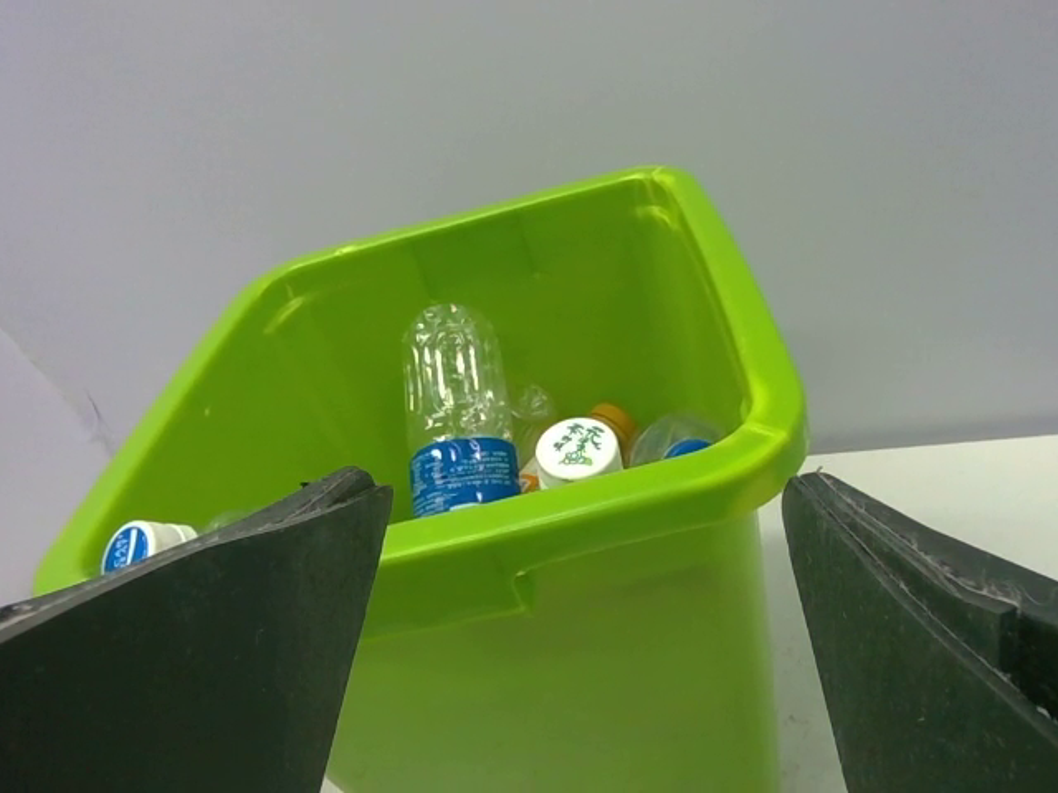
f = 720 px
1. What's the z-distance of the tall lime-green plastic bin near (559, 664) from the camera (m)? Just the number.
0.299
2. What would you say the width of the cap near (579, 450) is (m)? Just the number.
0.029
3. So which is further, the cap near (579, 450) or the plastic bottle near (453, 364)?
plastic bottle
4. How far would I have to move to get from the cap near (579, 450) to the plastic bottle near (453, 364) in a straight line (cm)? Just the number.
21.9
